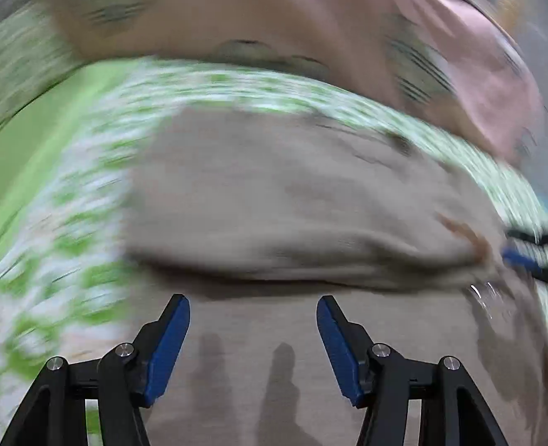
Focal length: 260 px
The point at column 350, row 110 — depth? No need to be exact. 0.41 metres
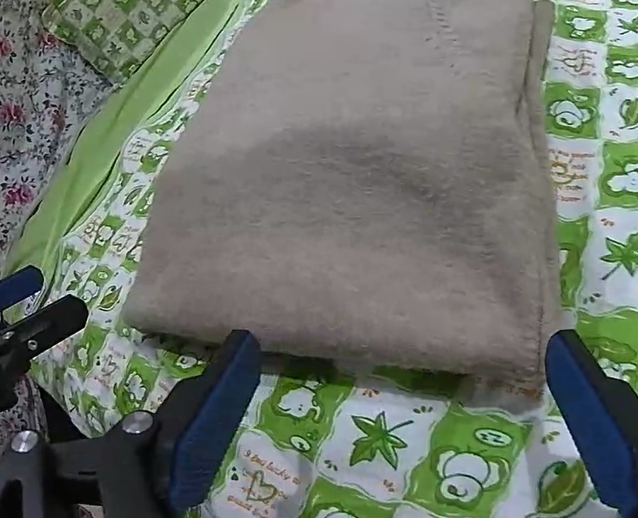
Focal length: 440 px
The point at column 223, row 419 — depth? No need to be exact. 0.10 metres
